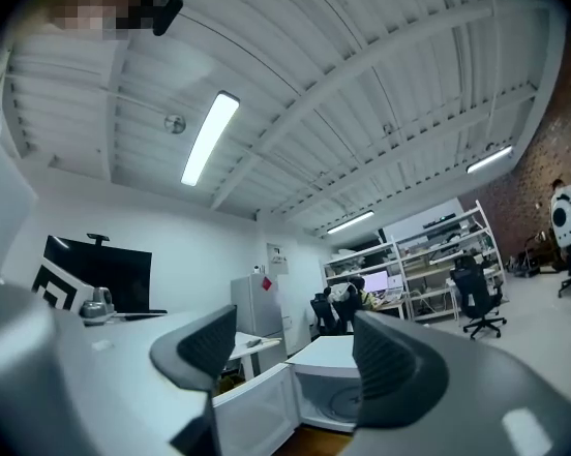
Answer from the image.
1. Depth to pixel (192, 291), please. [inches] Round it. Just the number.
95
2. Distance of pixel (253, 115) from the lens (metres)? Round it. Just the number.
1.84
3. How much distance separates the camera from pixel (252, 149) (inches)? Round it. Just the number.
89
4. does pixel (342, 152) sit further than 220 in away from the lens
No
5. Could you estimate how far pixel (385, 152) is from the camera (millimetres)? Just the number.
2561
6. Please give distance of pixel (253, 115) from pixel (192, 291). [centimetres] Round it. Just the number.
292
